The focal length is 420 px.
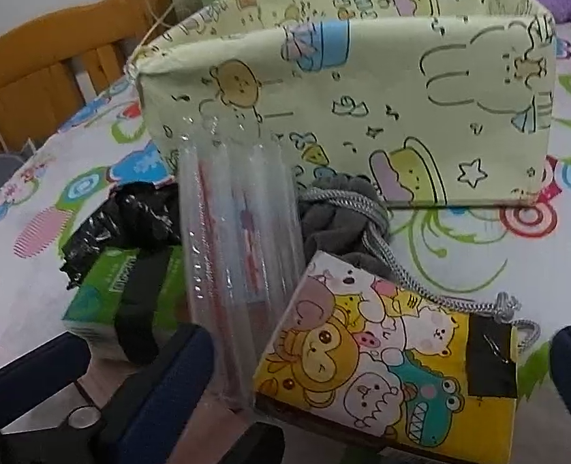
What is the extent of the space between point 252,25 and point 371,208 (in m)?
0.196

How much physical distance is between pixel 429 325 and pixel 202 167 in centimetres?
9.6

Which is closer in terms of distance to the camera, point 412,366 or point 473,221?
point 412,366

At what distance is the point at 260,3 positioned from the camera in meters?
0.284

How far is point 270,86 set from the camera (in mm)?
172

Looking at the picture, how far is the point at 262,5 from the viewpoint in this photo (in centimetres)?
28.5

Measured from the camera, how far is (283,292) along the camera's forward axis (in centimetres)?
14.1

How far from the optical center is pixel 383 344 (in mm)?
112

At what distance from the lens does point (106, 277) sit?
6.84 inches

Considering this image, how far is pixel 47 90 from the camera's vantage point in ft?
2.657

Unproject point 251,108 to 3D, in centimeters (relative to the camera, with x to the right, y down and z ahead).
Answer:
(-1.7, -5.4, 18.3)

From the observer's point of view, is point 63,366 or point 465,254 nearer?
point 63,366

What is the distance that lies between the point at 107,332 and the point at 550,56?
0.204 m

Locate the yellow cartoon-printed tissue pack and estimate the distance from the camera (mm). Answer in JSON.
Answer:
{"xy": [385, 368], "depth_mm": 107}

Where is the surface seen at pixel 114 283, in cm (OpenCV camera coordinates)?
(-7.5, 2.2, 17.0)

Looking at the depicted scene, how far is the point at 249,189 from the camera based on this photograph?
0.155m

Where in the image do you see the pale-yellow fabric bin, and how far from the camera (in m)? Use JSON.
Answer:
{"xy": [358, 85], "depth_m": 0.160}

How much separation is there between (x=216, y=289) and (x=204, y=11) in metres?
0.188

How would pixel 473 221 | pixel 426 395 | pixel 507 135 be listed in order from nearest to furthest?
1. pixel 426 395
2. pixel 507 135
3. pixel 473 221
